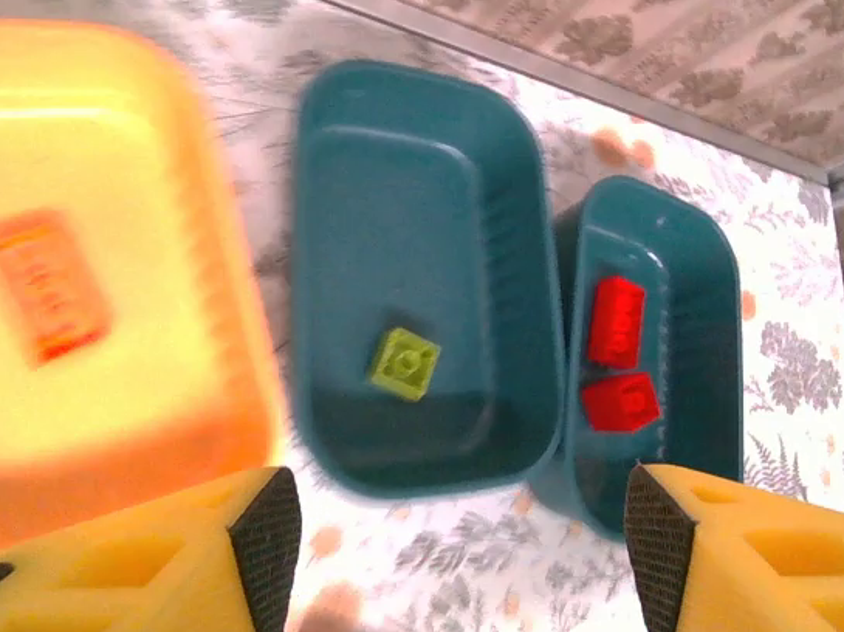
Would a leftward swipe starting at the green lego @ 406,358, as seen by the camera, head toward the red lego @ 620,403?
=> no
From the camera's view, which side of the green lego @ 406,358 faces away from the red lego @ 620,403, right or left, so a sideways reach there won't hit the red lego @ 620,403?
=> left
